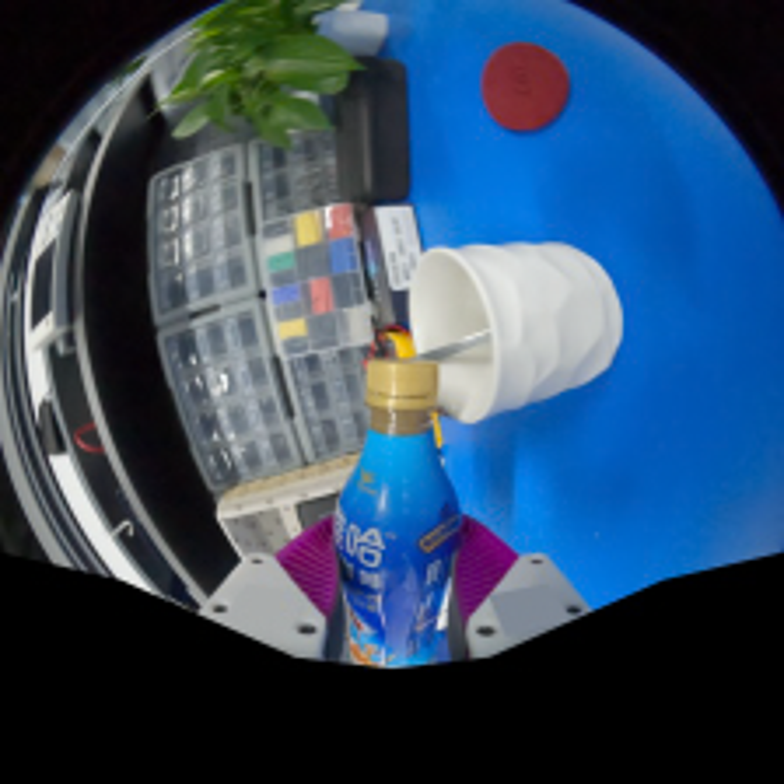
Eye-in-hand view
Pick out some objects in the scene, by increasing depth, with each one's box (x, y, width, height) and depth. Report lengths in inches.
1. white ribbed cup: [410, 242, 213, 182], 4.5 in
2. clear plastic organizer box: [147, 144, 112, 182], 13.9 in
3. clear plastic organizer box: [248, 133, 126, 329], 14.0 in
4. clear plastic organizer box: [158, 301, 146, 193], 16.0 in

